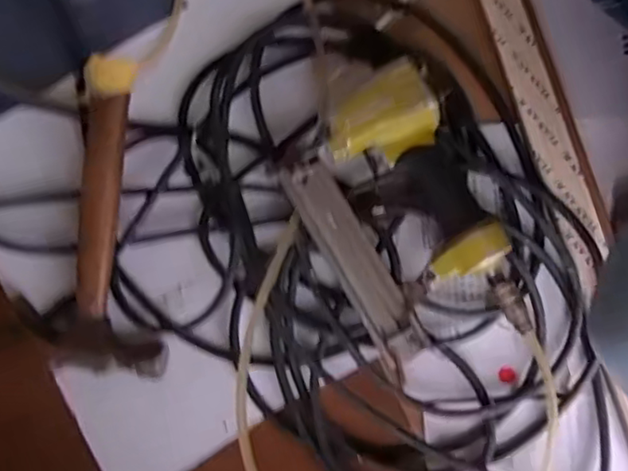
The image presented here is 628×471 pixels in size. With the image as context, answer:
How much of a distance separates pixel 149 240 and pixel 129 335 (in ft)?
0.301

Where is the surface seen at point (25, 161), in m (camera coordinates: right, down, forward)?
(-0.288, -0.074, 0.652)

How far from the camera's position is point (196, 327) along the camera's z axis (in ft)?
1.963

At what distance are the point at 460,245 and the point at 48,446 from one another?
458mm

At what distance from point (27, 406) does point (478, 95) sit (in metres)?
0.552

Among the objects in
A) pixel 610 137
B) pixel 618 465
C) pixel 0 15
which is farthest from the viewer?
pixel 0 15

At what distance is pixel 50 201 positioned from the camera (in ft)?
2.102

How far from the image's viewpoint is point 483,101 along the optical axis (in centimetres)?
63.5

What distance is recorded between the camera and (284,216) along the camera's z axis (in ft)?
2.066

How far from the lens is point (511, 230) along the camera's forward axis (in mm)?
601

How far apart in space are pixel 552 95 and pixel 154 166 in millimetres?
397

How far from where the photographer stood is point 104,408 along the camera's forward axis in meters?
0.620

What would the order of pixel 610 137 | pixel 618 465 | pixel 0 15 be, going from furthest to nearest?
pixel 0 15 → pixel 610 137 → pixel 618 465

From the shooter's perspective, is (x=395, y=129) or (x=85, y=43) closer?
(x=395, y=129)

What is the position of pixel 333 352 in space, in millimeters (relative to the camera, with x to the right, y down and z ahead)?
(18, 111, 605)

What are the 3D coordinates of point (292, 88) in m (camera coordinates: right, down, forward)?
(-0.022, -0.149, 0.650)

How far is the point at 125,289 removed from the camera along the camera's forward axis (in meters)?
0.620

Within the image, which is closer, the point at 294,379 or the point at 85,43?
the point at 294,379

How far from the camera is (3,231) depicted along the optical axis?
63.6cm

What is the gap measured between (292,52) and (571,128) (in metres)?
0.287

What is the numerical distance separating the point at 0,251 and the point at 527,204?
0.509m

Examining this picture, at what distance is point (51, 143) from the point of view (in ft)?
2.142

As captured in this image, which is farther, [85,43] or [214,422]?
[85,43]
